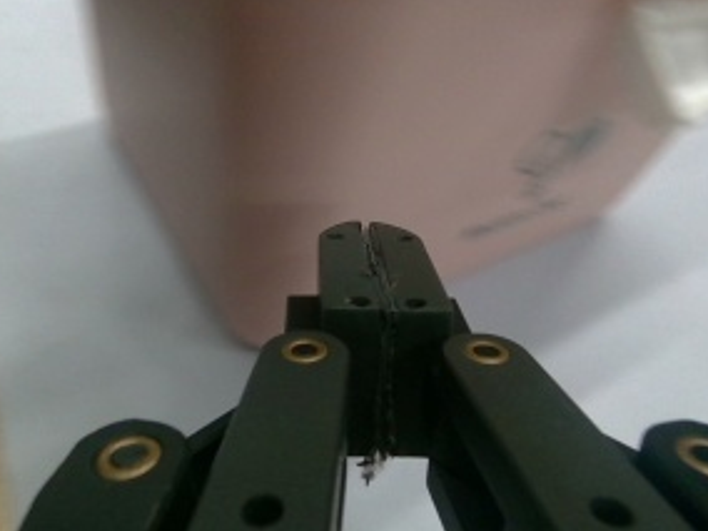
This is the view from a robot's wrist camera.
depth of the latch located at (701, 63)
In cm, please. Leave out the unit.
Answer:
17.3
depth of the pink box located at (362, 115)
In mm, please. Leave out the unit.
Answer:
132
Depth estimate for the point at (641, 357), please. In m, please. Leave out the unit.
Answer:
0.214
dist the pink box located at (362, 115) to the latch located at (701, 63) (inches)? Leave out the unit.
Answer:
4.6
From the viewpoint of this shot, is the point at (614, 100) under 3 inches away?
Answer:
No
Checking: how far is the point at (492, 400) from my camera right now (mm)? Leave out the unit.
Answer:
68
